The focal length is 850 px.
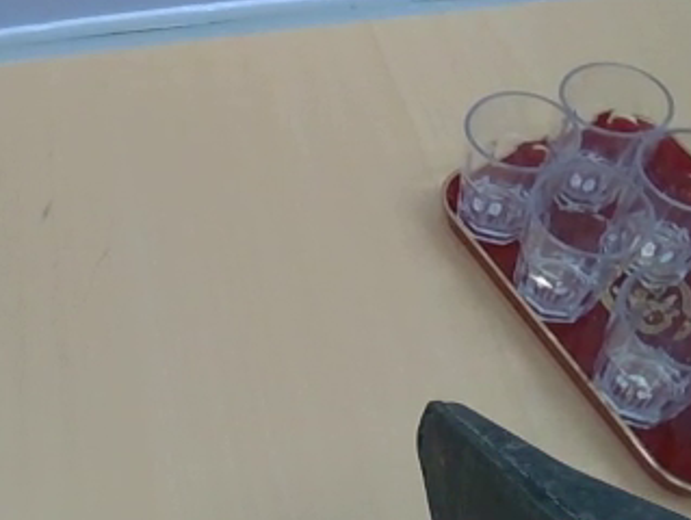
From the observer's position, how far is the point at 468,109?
0.616 meters

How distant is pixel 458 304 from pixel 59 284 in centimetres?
23.6

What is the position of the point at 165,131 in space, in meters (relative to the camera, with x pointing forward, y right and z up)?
(0.580, -0.124, 0.088)

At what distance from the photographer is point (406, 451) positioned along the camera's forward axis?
0.444 m

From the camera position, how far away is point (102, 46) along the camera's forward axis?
2.090 feet

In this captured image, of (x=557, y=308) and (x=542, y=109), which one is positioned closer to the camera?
(x=557, y=308)

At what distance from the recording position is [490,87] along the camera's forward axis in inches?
24.91

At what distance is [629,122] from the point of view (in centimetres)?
59.3

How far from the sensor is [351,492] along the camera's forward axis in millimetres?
426

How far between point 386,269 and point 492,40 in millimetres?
239

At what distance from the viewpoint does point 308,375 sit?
1.533 feet

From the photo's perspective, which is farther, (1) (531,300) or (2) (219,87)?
(2) (219,87)

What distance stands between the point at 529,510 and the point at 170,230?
444 millimetres

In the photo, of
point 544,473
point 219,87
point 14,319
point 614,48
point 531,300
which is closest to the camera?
point 544,473

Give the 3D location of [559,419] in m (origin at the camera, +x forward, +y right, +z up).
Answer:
(0.465, 0.113, -0.085)

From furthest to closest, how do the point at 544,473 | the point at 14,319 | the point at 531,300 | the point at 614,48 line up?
the point at 614,48
the point at 531,300
the point at 14,319
the point at 544,473

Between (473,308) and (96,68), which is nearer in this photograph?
(473,308)

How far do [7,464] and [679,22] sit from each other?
58.1 cm

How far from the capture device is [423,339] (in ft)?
1.608

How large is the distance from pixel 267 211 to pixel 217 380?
0.128 m

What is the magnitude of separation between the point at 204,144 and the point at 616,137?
25.7 centimetres

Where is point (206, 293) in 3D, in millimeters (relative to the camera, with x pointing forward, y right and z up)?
(497, -82, -20)

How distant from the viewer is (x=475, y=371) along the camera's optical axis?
47.9 centimetres
